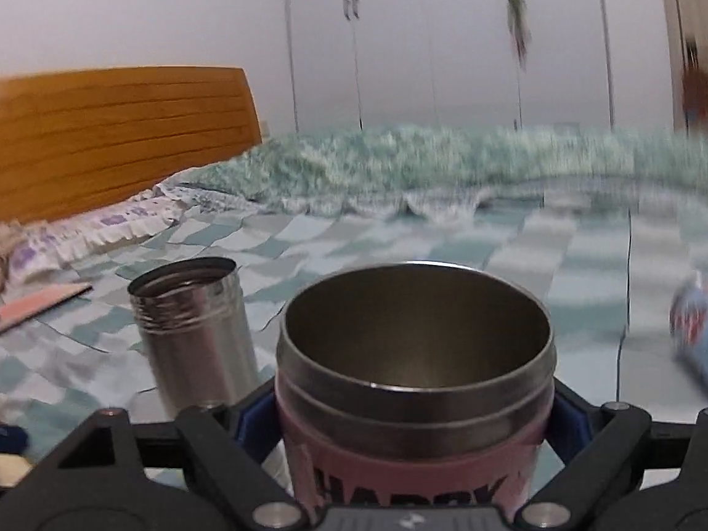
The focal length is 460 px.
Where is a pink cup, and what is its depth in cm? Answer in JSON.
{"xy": [411, 354], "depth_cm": 14.6}
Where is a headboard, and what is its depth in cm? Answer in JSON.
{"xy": [55, 145], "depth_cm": 112.4}
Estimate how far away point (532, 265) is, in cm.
61.8
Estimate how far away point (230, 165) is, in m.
1.36
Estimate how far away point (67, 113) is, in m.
1.16
